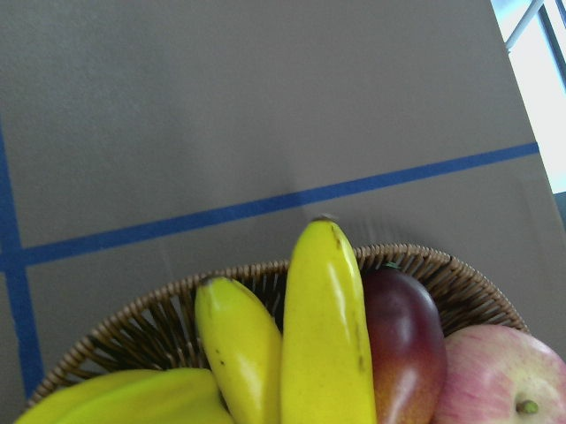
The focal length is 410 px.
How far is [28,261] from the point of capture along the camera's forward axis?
0.22 meters

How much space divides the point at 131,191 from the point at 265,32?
14.9cm

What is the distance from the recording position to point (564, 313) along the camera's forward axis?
337 millimetres

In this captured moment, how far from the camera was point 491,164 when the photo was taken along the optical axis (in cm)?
33.8

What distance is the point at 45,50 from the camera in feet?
0.80

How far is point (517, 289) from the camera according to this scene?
12.81 inches

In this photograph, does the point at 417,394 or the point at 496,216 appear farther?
the point at 496,216

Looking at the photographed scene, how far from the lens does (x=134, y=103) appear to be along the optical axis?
0.26 metres

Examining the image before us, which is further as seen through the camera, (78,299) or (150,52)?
(150,52)

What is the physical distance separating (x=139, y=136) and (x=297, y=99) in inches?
4.41

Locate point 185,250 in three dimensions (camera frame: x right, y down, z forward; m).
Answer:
(-0.060, 0.024, 0.250)

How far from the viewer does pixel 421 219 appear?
30.8cm

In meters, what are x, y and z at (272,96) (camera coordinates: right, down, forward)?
(-0.007, -0.080, 0.286)

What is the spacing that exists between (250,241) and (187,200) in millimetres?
48

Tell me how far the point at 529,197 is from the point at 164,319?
1.013 feet

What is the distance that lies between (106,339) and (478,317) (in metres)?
0.23

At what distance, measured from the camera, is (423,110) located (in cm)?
32.6

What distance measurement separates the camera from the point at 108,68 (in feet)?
0.83

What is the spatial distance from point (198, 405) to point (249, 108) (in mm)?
186

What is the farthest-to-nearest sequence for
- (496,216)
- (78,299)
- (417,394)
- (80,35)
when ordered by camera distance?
(496,216) > (80,35) > (78,299) > (417,394)

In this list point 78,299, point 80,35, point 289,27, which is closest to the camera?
point 78,299

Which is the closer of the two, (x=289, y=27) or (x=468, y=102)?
(x=289, y=27)

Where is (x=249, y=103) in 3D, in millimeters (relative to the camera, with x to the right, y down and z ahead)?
(-23, -73, 280)
